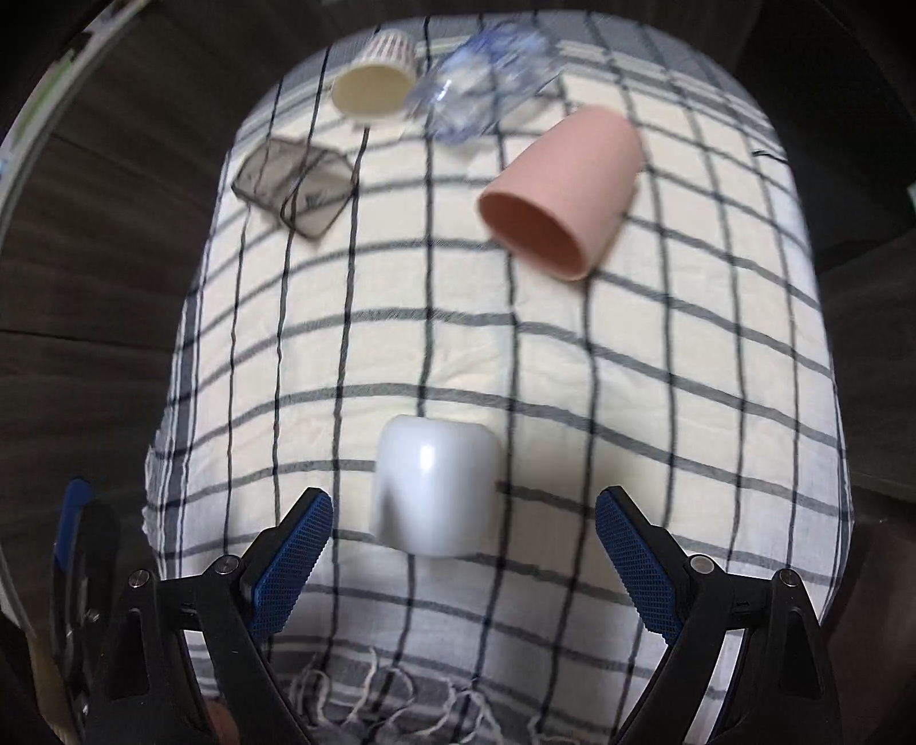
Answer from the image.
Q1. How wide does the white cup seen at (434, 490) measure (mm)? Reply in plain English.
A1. The width across the white cup seen at (434, 490) works out to 62 millimetres.

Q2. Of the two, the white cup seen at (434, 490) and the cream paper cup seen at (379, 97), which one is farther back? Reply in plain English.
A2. Comparing how far the white cup seen at (434, 490) and the cream paper cup seen at (379, 97) are from the camera, the farther is the cream paper cup.

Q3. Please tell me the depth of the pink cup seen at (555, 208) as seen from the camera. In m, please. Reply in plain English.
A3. From the viewpoint of this photo, the pink cup seen at (555, 208) is 0.143 metres away.

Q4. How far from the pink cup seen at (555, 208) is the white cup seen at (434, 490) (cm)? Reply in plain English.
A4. A straight line from the white cup seen at (434, 490) to the pink cup seen at (555, 208) would be 14.2 centimetres long.

